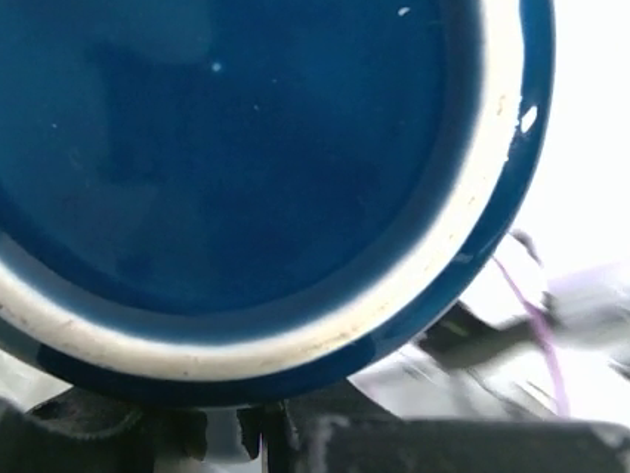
Is it the case that point (623, 249) is closer to the camera than point (385, 241)?
no
Give me the direct distance from point (543, 116) to point (271, 225). Reply in plain English.
The distance separating point (543, 116) and point (271, 225) is roughly 1.4 in.
How far off is point (34, 337) from whoever took this picture? Reply in plain English.
The distance from the camera to point (34, 337) is 2.6 in.
what depth is point (147, 302) at
Reply in plain English.
The depth of point (147, 302) is 2.8 in.
How far does point (271, 225) lie from the point of view of this shot? Reply in plain English.
The range from the camera to point (271, 225) is 2.9 in.
At what distance from the camera does point (43, 37) appear? Reply in plain English.
Point (43, 37) sits 2.7 in from the camera.
Report the depth value at point (543, 116). Reply in plain English.
The camera sees point (543, 116) at a depth of 2.9 in.
